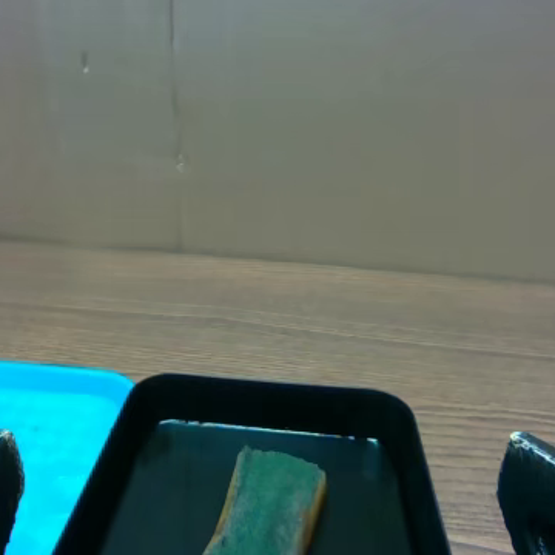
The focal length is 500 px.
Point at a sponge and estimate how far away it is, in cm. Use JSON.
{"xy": [278, 487], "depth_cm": 28.0}
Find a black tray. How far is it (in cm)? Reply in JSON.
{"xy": [147, 511], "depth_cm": 29.3}
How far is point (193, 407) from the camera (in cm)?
35.9
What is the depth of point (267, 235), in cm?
64.1
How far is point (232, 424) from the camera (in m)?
0.361
